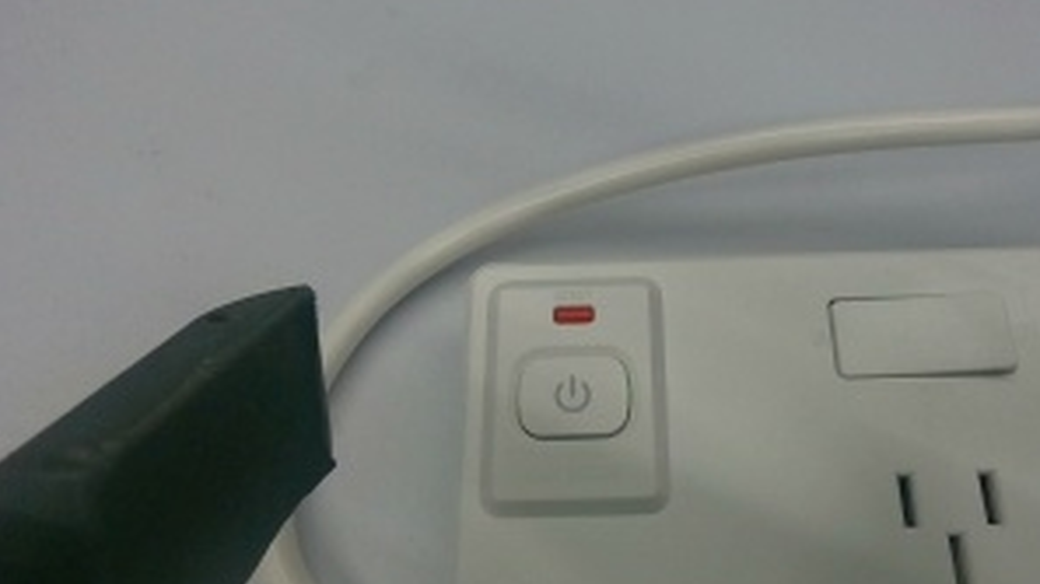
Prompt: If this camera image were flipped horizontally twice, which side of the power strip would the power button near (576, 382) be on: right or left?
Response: left

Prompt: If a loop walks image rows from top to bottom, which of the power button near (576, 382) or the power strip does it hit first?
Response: the power button

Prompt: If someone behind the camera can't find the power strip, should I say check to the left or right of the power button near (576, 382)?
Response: right

